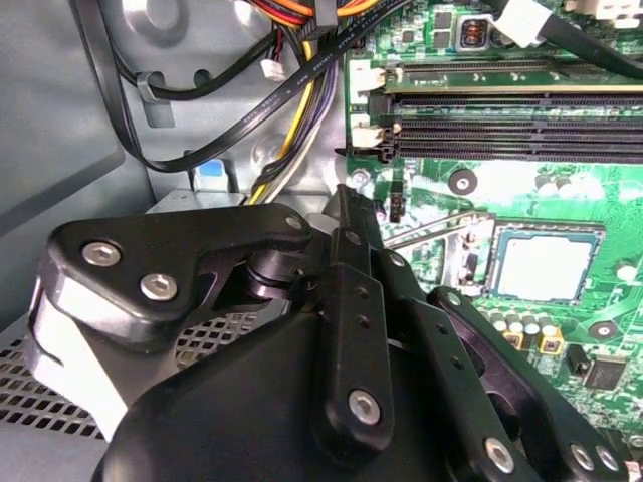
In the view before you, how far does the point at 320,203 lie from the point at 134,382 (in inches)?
5.34

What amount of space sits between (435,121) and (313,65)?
0.051 meters

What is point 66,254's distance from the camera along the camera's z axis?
66mm

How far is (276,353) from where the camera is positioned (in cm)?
7.4

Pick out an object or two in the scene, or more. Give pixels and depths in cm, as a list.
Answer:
- cpu (547, 263): 17.1 cm

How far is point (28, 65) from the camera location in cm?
14.1

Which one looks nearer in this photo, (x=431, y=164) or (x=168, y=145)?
(x=431, y=164)

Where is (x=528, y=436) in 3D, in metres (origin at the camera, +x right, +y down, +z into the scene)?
(0.046, 0.044, 0.087)

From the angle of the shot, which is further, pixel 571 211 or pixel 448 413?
pixel 571 211

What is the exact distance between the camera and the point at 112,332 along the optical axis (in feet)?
0.219

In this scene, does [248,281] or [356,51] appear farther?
[356,51]

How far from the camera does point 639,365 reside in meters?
0.198

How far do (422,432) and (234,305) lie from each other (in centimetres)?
5.6

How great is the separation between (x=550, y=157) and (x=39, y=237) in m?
0.198

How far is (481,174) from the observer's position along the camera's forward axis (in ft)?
0.541

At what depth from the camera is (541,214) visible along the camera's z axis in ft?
0.554

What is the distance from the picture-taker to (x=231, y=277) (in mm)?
112

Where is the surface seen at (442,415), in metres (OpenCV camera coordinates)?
(0.022, 0.033, 0.073)
